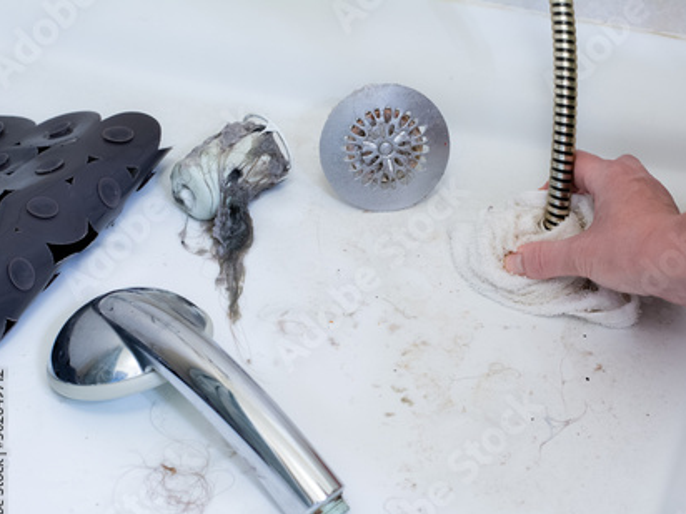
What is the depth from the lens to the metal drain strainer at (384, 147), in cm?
57.5
